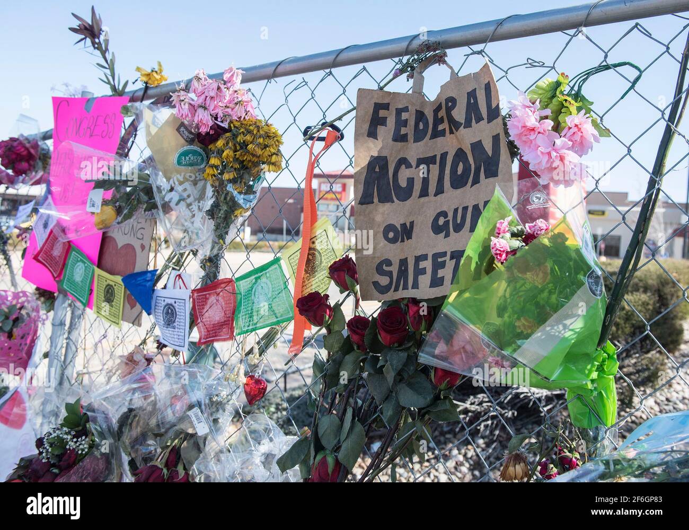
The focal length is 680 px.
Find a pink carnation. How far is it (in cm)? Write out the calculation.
Location: (555, 160)
Endpoints: (536, 142), (580, 180)
Span in pixels = sqrt((580 - 536)^2 + (180 - 142)^2) = 58 px
Real span ≈ 8.9 cm
Distance from the camera = focal length * real span / span in pixels = 680 * 8.9 / 58 = 104.3 cm
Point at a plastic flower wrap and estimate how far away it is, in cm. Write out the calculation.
Location: (530, 309)
Endpoints: (493, 195), (578, 425)
Span in pixels = sqrt((578 - 493)^2 + (425 - 195)^2) = 245 px
Real span ≈ 36.5 cm
Distance from the camera = focal length * real span / span in pixels = 680 * 36.5 / 245 = 101.3 cm
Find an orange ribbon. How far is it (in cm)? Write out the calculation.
Location: (306, 239)
Endpoints: (293, 355), (328, 130)
Span in pixels = sqrt((328 - 293)^2 + (355 - 130)^2) = 228 px
Real span ≈ 46.3 cm
Distance from the camera = focal length * real span / span in pixels = 680 * 46.3 / 228 = 138.1 cm
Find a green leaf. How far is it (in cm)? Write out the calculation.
Location: (352, 446)
Endpoints: (345, 467), (360, 424)
Span in pixels = sqrt((360 - 345)^2 + (467 - 424)^2) = 46 px
Real span ≈ 8.2 cm
Distance from the camera = focal length * real span / span in pixels = 680 * 8.2 / 46 = 121.2 cm
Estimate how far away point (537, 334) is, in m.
0.984
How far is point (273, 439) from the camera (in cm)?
164.8
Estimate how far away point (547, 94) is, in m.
1.074
